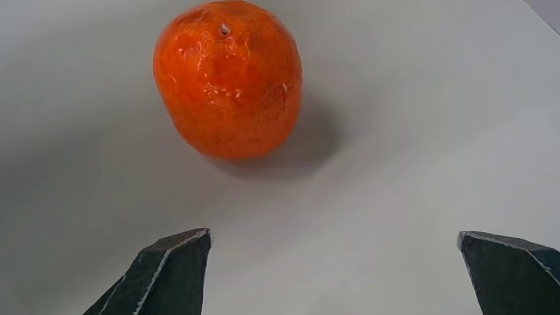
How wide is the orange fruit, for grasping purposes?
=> 0.063m.
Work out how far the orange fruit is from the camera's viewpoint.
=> 0.154m.
